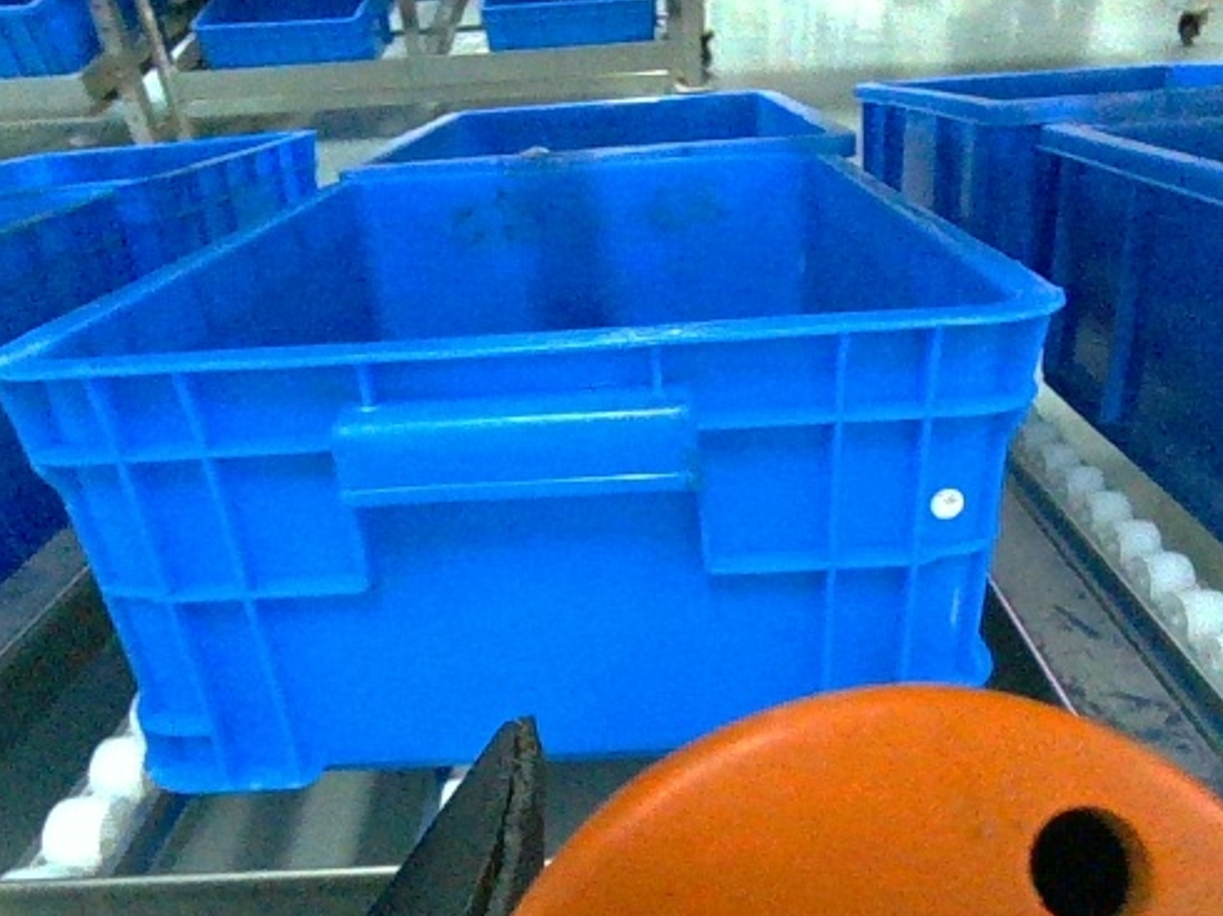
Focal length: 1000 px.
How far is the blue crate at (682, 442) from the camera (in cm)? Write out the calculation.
Physical span ~ 29.0 cm
Edge pixels: (69, 501), (1025, 410)
Span in pixels = sqrt((1025 - 69)**2 + (501 - 410)**2) = 960 px
Depth = focal length * physical span / span in pixels = 1000 * 29.0 / 960 = 30.2 cm
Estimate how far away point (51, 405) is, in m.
0.29
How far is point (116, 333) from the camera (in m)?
0.34
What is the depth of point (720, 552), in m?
0.31
